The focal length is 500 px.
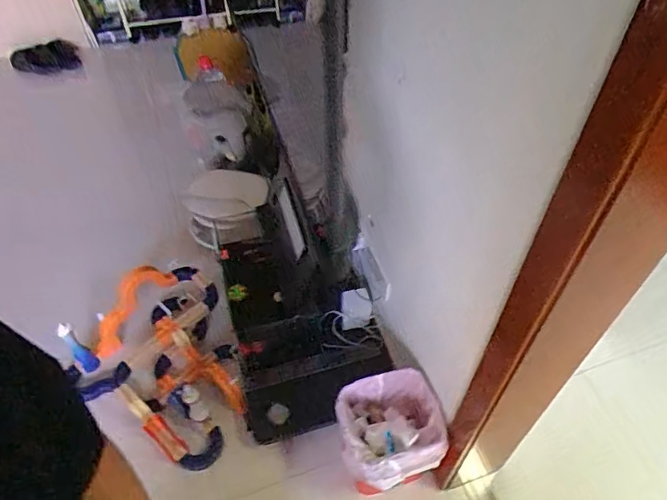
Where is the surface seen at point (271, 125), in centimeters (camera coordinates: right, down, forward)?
(-23.9, -48.7, 197.2)

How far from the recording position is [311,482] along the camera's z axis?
1398mm

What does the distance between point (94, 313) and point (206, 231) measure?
0.45 m

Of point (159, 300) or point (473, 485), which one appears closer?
point (473, 485)

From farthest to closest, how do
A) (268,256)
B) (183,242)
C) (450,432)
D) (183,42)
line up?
1. (183,42)
2. (183,242)
3. (268,256)
4. (450,432)

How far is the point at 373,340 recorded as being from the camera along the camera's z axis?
1.54 meters

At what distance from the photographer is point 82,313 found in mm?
1705

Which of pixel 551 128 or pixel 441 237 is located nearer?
pixel 551 128

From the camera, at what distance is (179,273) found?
1723mm

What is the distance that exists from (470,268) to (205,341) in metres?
0.86

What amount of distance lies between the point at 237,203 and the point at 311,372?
595 mm

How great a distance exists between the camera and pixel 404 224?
58.26 inches

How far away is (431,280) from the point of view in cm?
153.1

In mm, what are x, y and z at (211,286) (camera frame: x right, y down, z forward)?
(-402, 121, 1692)

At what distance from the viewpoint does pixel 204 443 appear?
1.46m

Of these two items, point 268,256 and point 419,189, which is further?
point 268,256

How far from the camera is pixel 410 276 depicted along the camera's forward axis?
1.56 metres

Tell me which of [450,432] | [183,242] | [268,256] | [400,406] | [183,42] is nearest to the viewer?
[450,432]

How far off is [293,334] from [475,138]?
80.3cm

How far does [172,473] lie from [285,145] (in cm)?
120.9

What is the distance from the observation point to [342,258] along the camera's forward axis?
1583 mm

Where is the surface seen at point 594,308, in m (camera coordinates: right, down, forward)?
(0.428, 0.097, 0.788)

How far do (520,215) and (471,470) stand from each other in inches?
28.01
